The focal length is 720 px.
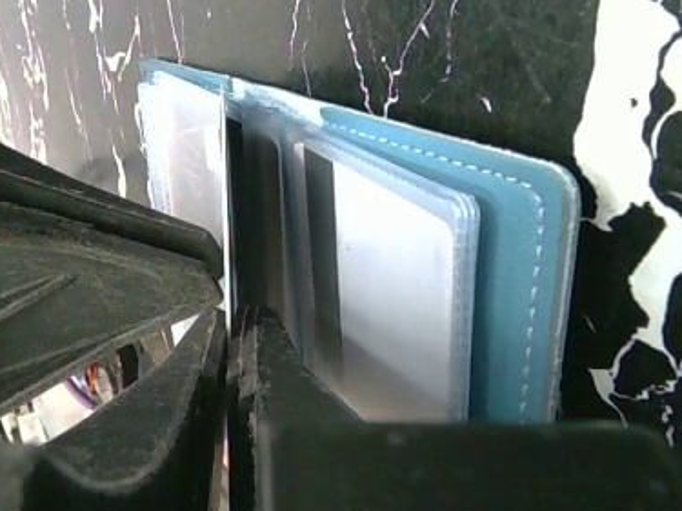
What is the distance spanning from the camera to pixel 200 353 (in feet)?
0.363

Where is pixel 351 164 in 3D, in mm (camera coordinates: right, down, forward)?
(2, -16, 128)

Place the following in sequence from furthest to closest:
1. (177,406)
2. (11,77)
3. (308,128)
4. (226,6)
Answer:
(11,77) > (226,6) > (308,128) > (177,406)

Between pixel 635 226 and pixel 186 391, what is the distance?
0.061m

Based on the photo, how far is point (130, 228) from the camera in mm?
169

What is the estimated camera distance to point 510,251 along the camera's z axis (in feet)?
0.338

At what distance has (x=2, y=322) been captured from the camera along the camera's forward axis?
165mm

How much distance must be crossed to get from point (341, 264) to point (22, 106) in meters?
0.324

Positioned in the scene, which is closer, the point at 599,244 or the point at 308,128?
the point at 599,244

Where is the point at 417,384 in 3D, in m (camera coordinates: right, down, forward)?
(0.013, 0.022, 0.126)

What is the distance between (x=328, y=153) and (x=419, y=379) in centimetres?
4.4

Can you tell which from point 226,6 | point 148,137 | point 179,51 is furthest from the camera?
point 148,137

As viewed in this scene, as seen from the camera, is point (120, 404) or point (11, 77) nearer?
point (120, 404)

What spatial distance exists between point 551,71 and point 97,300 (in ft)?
0.380

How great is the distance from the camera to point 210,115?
0.173m

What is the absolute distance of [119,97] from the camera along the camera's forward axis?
0.804 ft

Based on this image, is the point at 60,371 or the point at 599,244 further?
the point at 60,371

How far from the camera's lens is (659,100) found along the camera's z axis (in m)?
0.085

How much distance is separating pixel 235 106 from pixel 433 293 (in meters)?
0.075

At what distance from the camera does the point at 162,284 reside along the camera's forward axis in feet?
0.548

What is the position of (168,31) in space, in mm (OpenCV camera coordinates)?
(-48, -62, 195)

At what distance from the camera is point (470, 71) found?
10.8 centimetres
